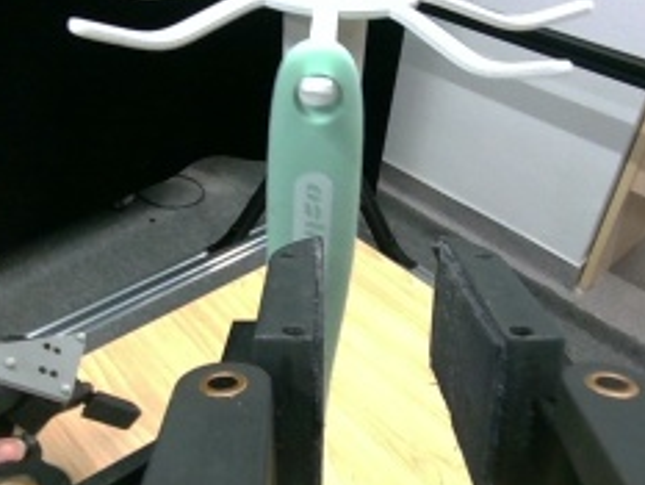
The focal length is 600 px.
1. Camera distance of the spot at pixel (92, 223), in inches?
68.8in
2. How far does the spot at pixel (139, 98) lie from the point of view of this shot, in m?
1.505m
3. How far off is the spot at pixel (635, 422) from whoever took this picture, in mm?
60mm
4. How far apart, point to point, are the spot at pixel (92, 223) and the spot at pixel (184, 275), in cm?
37.4cm
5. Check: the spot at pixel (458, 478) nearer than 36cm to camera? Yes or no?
no
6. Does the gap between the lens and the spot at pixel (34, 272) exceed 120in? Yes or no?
no
